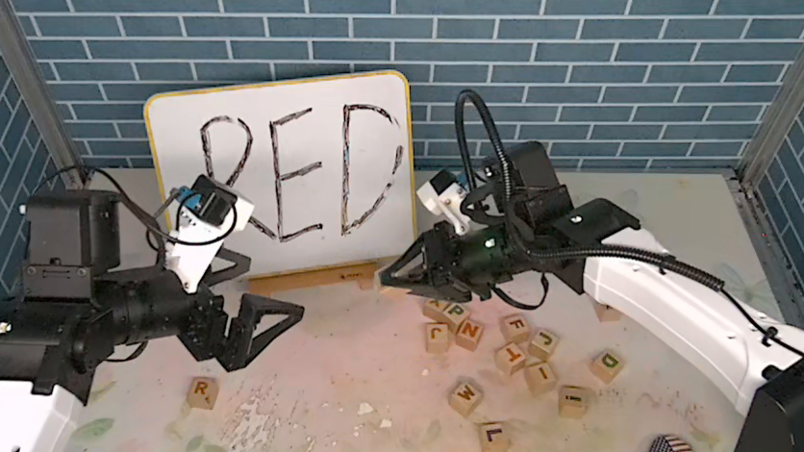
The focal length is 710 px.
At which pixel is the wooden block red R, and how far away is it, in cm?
(201, 391), 93.8 cm
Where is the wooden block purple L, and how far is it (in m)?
(494, 438), 0.895 m
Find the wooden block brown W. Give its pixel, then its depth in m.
(465, 393), 0.938 m
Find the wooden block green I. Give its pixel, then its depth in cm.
(573, 398), 93.8 cm
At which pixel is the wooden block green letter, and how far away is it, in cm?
(605, 365), 97.0 cm
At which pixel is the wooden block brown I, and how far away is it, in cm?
(540, 376), 96.0 cm
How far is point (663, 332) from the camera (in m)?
0.572
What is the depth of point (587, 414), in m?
0.942
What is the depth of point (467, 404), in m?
0.936
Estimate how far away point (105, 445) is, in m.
0.921
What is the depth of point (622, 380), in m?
0.983
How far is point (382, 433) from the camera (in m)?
0.931
